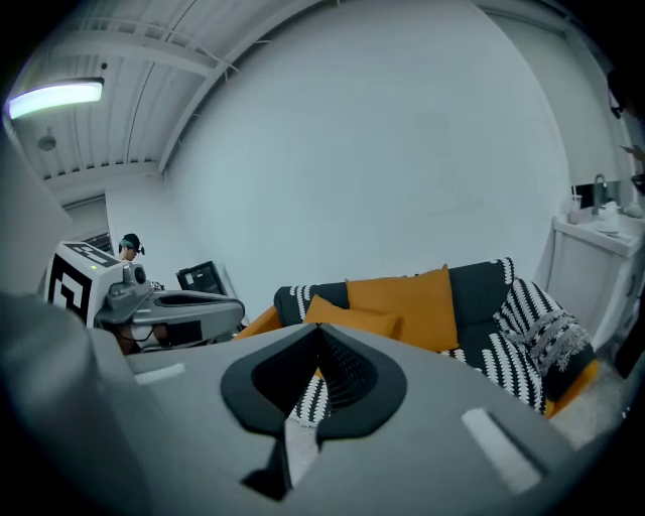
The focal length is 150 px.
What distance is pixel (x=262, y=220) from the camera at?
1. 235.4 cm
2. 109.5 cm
2. 109.5 cm
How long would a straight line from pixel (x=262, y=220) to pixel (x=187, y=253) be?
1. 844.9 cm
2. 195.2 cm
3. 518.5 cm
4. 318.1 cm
2. 195.2 cm
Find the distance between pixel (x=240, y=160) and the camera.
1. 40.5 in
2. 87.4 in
1. 40.5 in
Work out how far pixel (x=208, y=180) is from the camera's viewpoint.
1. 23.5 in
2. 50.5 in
2. 50.5 in
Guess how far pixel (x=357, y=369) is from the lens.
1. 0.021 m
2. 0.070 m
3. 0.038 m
2. 0.070 m
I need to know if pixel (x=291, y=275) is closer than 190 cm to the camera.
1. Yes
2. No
1. Yes
